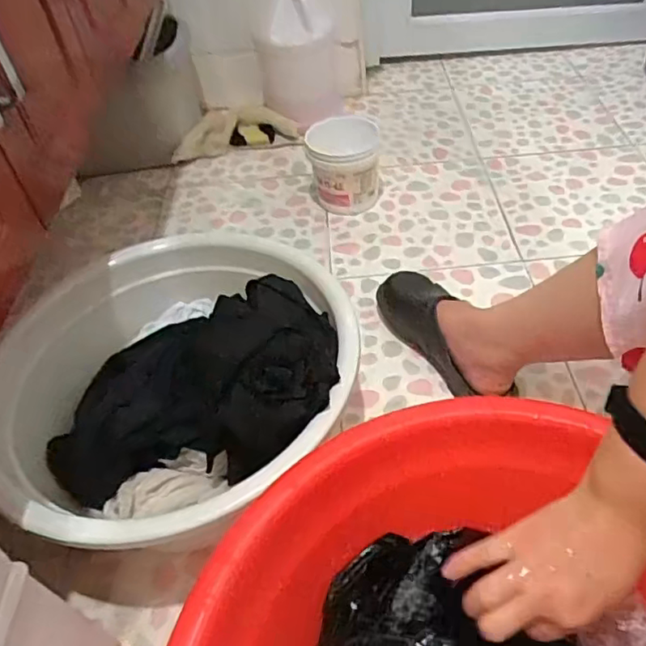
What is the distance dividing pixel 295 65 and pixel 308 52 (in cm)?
5.0

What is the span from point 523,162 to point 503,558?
2.745ft

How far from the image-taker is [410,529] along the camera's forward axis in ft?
1.855

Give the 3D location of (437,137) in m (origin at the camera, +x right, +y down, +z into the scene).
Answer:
(0.228, -0.369, 1.133)

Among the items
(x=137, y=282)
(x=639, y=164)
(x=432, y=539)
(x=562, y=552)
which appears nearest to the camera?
(x=562, y=552)

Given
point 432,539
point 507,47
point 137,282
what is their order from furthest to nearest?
point 507,47 → point 137,282 → point 432,539

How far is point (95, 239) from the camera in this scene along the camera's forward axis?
41.56 inches

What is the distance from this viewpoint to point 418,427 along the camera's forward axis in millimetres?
517

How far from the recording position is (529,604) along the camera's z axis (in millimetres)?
375

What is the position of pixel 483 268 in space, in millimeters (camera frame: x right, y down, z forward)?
(251, -86, 886)

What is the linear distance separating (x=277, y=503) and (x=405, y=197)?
26.68 inches

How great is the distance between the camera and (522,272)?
2.855ft

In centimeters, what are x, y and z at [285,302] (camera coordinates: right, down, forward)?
(-4.0, -2.3, 65.5)

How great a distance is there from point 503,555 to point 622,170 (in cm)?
85.3

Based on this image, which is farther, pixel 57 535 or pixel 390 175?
pixel 390 175

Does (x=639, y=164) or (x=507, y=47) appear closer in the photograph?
(x=639, y=164)

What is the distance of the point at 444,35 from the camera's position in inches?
50.00

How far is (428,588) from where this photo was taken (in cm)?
54.5

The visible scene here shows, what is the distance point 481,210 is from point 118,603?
2.503 ft

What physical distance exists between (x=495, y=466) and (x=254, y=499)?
217 millimetres

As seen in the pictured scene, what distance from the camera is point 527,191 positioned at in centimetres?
98.8

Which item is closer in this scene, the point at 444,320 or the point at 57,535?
the point at 57,535

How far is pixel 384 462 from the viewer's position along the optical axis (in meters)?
0.514
